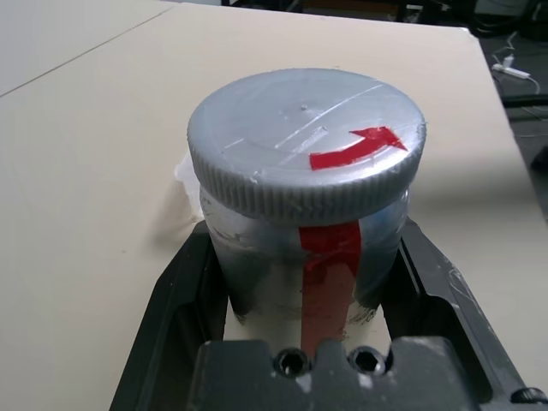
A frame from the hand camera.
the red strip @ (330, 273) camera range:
7.7cm.
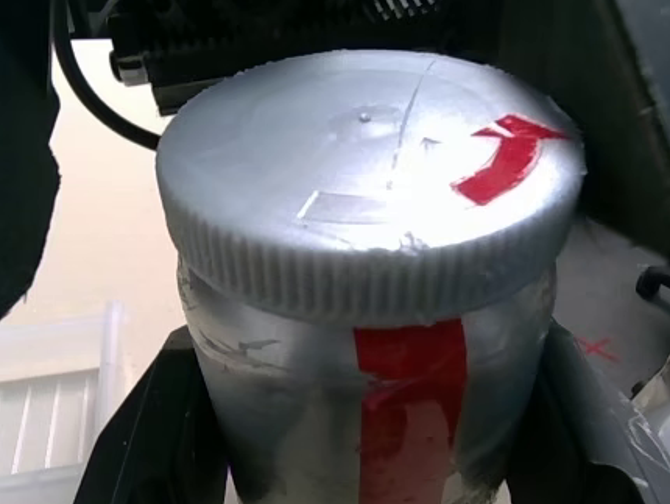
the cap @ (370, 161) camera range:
8.1cm.
